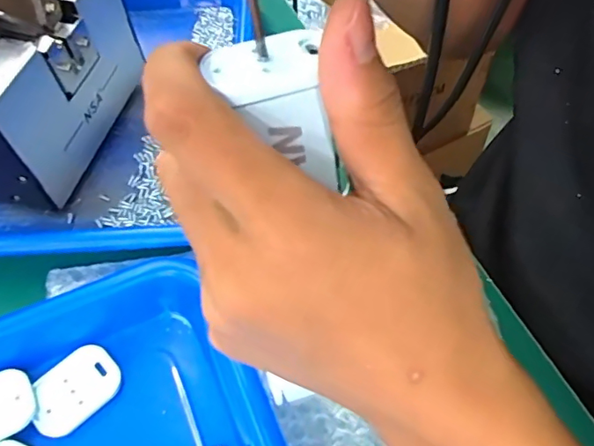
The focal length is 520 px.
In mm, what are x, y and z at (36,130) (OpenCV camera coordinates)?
(-129, -46, 263)

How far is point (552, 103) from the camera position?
26.1 centimetres

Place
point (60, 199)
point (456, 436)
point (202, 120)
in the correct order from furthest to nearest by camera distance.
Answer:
point (60, 199) → point (456, 436) → point (202, 120)

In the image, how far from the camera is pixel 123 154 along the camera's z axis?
32.0 centimetres

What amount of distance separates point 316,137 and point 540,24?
0.584ft

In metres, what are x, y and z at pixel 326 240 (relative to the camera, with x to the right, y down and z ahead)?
(0.008, 0.004, 0.131)

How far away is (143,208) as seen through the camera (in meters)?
0.292

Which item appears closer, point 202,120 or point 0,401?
point 202,120

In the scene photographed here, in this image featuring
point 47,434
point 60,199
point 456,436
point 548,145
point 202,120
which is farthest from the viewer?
point 60,199

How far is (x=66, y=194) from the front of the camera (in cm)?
29.5

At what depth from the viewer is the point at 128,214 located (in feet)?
0.955

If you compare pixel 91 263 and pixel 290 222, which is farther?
pixel 91 263

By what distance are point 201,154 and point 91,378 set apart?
160 mm

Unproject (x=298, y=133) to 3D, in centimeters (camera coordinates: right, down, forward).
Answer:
(0.1, -2.5, 14.8)

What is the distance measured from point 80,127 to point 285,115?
0.193 meters

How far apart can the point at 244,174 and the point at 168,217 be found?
17.1 centimetres

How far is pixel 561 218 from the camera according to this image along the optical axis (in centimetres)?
25.2

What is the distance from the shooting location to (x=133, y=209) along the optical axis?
0.961ft

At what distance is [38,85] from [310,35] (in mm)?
167

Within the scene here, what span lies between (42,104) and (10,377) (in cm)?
13.1

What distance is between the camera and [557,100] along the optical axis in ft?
0.848

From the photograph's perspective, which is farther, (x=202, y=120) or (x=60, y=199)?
(x=60, y=199)

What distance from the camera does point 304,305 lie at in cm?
13.6
